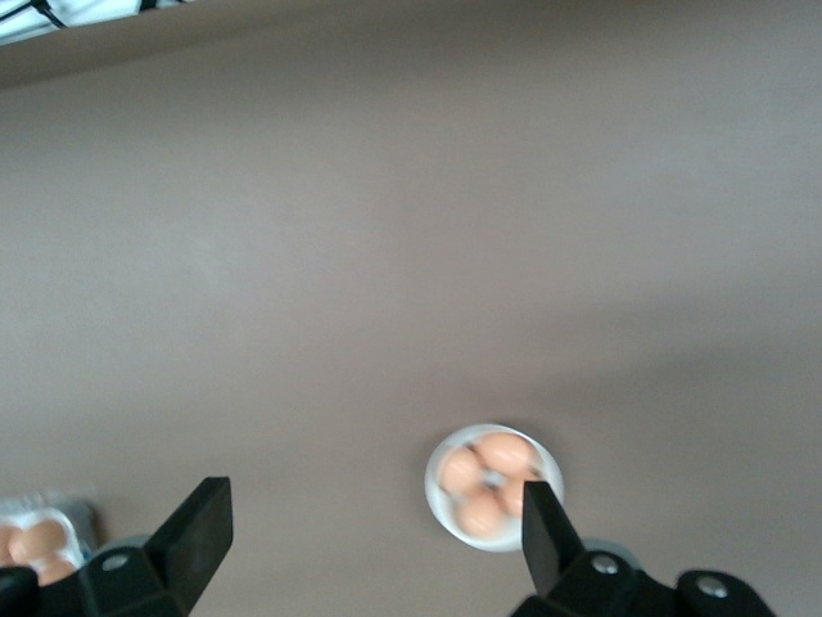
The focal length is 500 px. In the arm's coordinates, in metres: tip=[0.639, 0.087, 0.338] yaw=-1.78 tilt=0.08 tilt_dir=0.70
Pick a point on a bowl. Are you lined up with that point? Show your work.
Bowl: at (433, 486)
Where the gripper would land: (422, 347)
Gap right in the picture ≈ 0.010 m
Gap up in the picture ≈ -0.131 m
Picture right, in the arm's axes = (cos(yaw), sin(yaw)) = (cos(-1.78), sin(-1.78)) = (-0.208, -0.978)
Picture up, in the arm's axes = (-sin(yaw), cos(yaw)) = (0.978, -0.208)
Move = gap right × picture right + gap up × picture up = 0.010 × (-0.208, -0.978) + (-0.131) × (0.978, -0.208) = (-0.130, 0.017) m
Target = tip + move = (0.639, 0.087) + (-0.130, 0.017) = (0.509, 0.104) m
Length of the move = √((-0.130)² + 0.017²) = 0.131 m
Lined up (within 0.02 m)? 0.131 ≥ 0.02, so no
